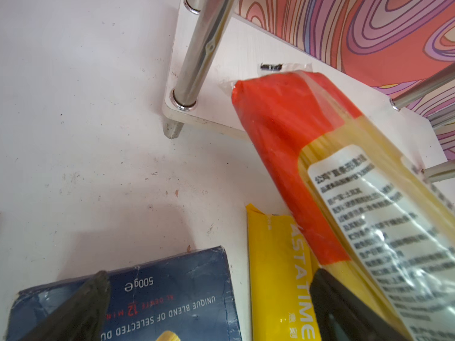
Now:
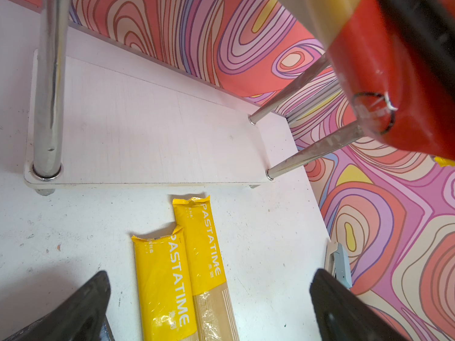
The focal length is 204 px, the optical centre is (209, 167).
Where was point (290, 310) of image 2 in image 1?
out of view
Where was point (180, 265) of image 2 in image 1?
[304, 256]
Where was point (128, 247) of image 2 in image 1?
[241, 217]
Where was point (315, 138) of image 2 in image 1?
out of view
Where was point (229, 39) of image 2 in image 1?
[371, 5]
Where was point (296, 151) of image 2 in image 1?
[447, 163]
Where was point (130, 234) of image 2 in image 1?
[244, 202]
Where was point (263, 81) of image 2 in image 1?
[406, 64]
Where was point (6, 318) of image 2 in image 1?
[126, 247]
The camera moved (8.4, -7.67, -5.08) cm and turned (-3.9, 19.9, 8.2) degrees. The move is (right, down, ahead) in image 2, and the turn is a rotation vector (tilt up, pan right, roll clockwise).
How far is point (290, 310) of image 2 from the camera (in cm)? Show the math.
Match in image 1: out of view, so can't triangulate
Depth ≈ 48.7 cm
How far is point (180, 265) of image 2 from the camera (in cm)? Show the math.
Match in image 1: (304, 256)
Lens distortion: small, but non-square pixels can throw off triangulation
Depth ≈ 33.7 cm
